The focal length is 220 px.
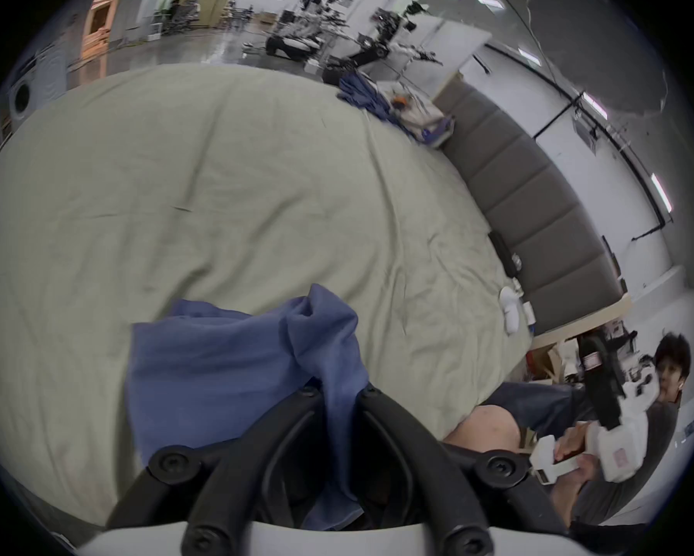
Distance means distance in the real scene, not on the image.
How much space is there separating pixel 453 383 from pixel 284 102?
0.719 metres

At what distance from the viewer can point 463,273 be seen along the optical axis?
43.6 cm

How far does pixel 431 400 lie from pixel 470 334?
6.65 inches

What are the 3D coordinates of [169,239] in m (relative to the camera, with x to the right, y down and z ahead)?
(-0.195, -0.044, 0.188)

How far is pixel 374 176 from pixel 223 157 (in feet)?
0.973

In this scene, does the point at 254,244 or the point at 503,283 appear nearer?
the point at 254,244

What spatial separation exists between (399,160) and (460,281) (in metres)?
0.362

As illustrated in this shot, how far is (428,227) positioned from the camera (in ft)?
1.449

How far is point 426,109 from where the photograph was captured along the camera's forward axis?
699mm

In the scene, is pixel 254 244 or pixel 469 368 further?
pixel 469 368

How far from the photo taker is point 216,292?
0.194m

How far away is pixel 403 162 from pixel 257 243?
0.490 m

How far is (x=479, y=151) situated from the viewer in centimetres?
66.3

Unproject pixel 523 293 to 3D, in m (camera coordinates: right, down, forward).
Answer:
(0.580, 0.048, 0.573)

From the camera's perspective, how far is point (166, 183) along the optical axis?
0.209m

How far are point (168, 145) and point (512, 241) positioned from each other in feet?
3.073

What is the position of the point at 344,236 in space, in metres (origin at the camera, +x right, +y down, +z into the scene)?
(-0.003, -0.059, 0.311)

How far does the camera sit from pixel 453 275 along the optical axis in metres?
0.411

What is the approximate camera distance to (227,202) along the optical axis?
0.244m

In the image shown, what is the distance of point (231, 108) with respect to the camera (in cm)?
33.9

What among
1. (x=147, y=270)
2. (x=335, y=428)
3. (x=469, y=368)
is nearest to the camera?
(x=335, y=428)

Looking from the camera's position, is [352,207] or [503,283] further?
[503,283]

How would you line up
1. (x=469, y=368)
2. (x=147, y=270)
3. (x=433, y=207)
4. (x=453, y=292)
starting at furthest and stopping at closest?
(x=433, y=207) > (x=453, y=292) > (x=469, y=368) > (x=147, y=270)
